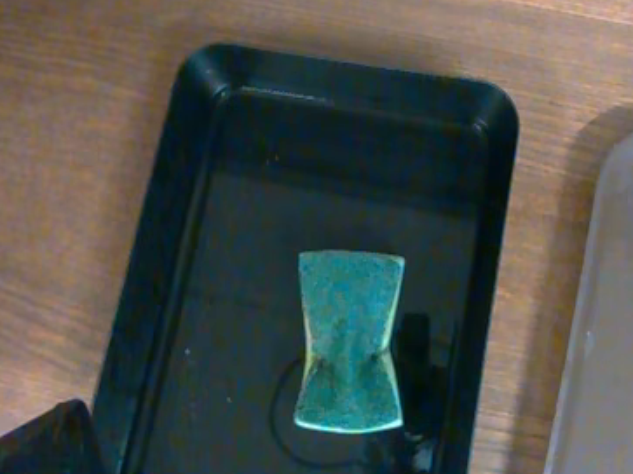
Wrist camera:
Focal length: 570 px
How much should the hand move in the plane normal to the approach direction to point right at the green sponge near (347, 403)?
15mm to the left and 131mm down
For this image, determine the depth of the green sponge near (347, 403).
about 284mm
